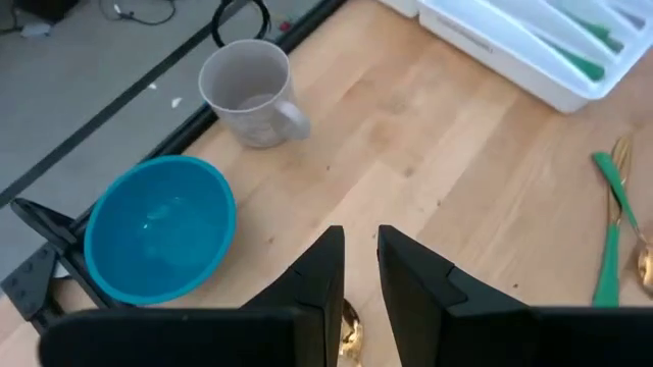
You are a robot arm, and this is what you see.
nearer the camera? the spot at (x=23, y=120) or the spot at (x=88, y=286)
the spot at (x=88, y=286)

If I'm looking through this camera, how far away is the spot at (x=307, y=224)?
38.6 cm

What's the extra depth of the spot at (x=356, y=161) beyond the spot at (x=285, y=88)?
6.2 cm

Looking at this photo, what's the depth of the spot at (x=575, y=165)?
39.0 cm

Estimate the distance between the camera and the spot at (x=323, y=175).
40.9 cm

